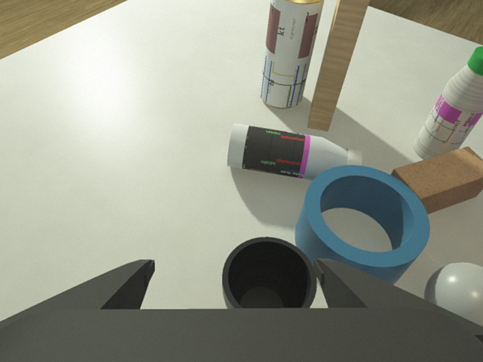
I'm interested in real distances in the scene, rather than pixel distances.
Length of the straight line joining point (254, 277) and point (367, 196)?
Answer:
13 cm
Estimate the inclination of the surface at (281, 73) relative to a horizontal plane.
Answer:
90 degrees
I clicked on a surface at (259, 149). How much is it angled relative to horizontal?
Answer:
45 degrees
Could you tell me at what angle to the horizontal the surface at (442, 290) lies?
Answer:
61 degrees
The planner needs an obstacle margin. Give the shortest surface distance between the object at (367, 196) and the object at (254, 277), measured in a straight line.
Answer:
2 cm
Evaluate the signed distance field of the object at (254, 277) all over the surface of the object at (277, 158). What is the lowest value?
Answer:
10 cm
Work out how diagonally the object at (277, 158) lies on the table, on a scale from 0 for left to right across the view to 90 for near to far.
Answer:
9 degrees
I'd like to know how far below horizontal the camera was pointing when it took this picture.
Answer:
50 degrees
